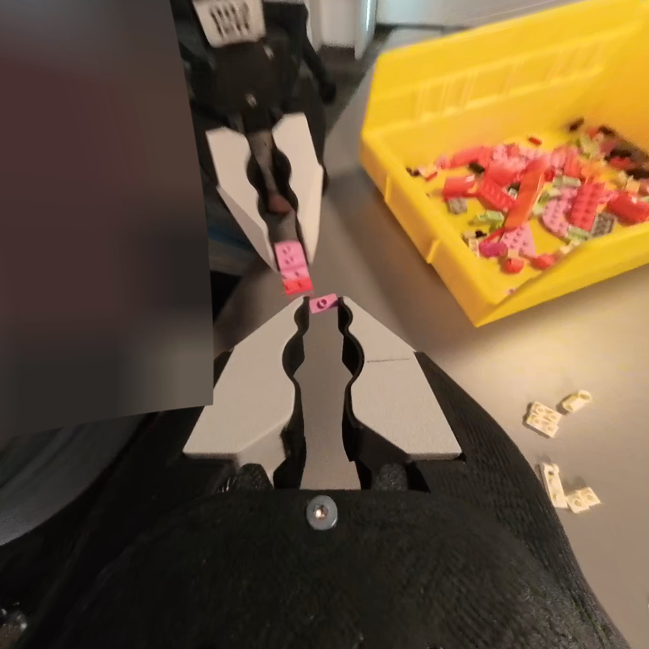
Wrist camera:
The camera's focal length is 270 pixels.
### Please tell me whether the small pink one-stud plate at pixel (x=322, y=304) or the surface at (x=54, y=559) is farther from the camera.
surface at (x=54, y=559)

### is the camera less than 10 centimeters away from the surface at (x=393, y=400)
Yep.

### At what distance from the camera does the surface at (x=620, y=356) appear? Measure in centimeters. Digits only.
19.6

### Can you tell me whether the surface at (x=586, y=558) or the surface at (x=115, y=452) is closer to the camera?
surface at (x=586, y=558)

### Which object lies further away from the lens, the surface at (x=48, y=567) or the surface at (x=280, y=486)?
surface at (x=48, y=567)

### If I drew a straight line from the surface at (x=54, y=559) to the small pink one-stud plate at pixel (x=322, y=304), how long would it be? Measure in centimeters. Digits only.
33.4

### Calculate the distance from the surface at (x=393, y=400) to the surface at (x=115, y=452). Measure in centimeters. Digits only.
30.2

